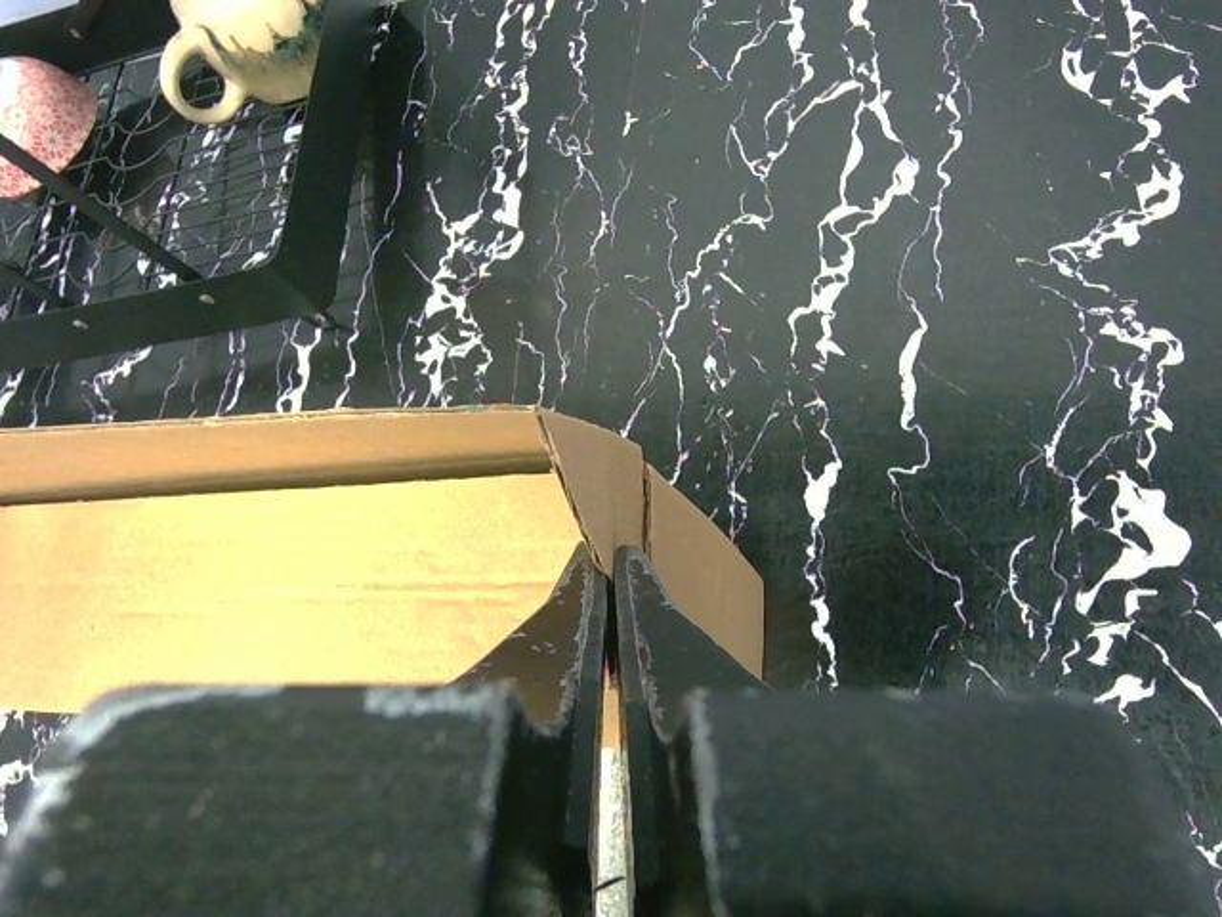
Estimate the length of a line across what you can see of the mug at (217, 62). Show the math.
True size ≈ 9.3 cm
Edges: (161, 62), (316, 62)
Size in pixels = 316 - 161 = 155 px
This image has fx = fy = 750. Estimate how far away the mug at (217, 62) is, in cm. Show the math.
Depth = focal length × true size / size in pixels = 750 × 9.3 / 155 = 45.0 cm
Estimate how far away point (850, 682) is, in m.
0.310
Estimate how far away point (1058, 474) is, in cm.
30.4
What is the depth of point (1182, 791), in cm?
26.3
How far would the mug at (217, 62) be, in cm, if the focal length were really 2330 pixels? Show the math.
Depth = focal length × true size / size in pixels = 2330 × 9.3 / 155 = 139.8 cm
